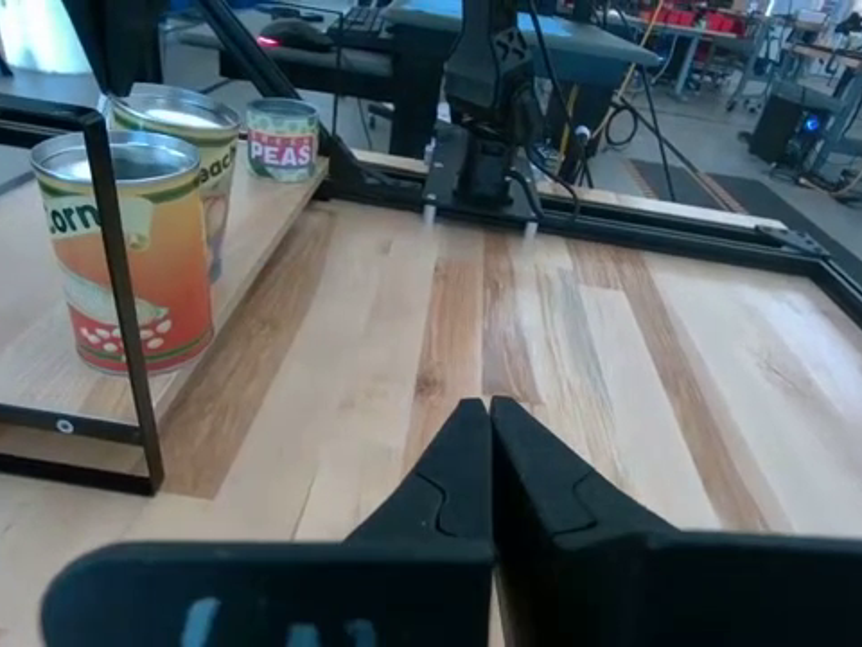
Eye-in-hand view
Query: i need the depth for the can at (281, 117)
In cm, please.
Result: Its depth is about 48.9 centimetres.
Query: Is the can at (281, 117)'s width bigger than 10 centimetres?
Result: no
